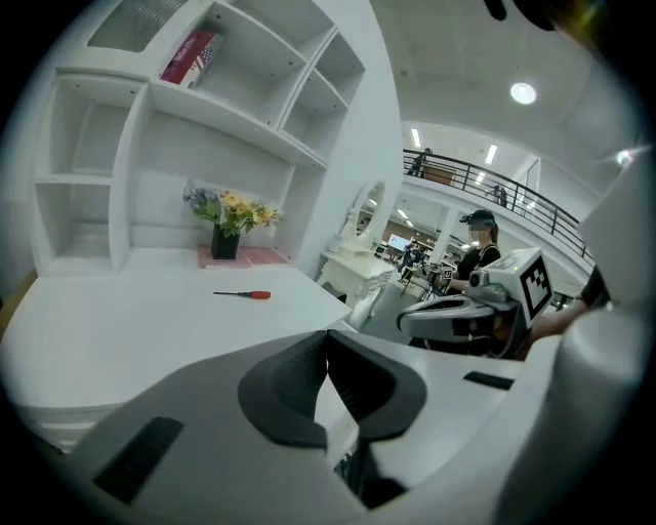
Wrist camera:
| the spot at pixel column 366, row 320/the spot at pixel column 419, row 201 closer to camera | spot at pixel column 366, row 320 |
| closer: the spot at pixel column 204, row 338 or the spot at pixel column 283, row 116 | spot at pixel column 204, row 338 |
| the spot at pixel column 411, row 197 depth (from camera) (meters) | 4.2 |
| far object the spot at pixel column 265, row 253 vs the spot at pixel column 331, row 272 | spot at pixel column 331, row 272 |
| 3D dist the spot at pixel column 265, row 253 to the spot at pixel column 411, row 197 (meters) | 4.8 |
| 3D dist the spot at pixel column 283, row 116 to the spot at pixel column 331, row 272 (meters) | 1.1 |
